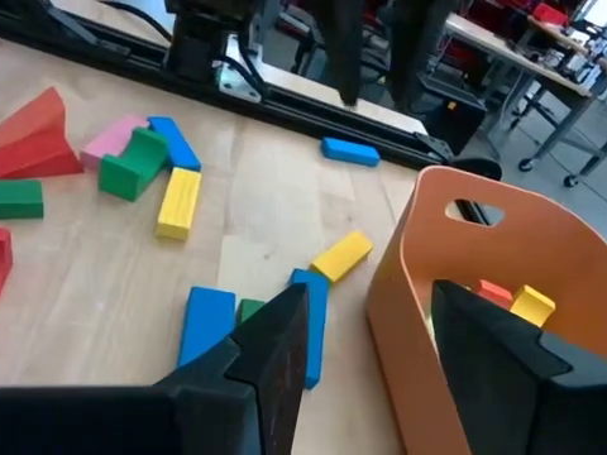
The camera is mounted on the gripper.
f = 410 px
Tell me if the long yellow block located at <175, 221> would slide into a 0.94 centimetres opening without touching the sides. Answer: no
